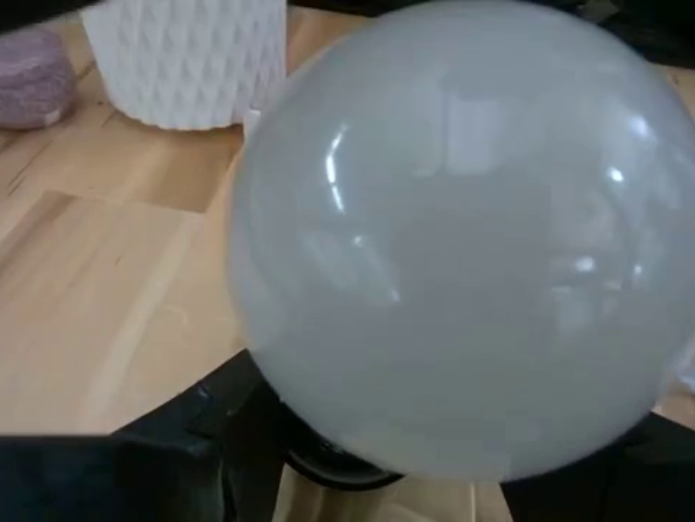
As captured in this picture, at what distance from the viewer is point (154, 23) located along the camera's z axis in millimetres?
230

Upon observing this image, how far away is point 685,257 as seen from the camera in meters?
0.06

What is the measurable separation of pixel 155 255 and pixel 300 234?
0.18 m

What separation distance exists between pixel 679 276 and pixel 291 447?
7.6 centimetres

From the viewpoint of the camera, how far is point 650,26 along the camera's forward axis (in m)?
0.42

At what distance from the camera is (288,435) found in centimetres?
9.5

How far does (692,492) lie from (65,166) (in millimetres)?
291

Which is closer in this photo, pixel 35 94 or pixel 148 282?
pixel 148 282

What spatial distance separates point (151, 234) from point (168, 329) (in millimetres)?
58

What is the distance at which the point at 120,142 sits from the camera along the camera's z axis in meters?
0.27

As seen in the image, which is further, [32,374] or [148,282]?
[148,282]

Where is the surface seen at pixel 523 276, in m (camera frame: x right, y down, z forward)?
(0.019, 0.002, 0.053)

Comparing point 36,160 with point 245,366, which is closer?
point 245,366

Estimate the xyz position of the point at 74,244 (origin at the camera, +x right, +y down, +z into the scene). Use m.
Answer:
(-0.132, -0.008, 0.218)

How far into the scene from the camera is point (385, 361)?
56mm

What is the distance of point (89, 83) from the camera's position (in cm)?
30.7

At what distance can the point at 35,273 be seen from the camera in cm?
20.5

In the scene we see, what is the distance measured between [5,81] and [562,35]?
0.29 m

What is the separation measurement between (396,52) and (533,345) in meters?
0.04

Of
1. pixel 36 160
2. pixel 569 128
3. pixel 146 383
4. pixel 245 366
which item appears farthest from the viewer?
pixel 36 160

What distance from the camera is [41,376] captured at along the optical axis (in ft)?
0.57

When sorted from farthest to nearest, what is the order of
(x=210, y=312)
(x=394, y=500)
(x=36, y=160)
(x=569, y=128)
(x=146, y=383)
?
1. (x=36, y=160)
2. (x=210, y=312)
3. (x=146, y=383)
4. (x=394, y=500)
5. (x=569, y=128)

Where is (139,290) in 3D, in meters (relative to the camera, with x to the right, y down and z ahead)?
(-0.094, 0.013, 0.206)
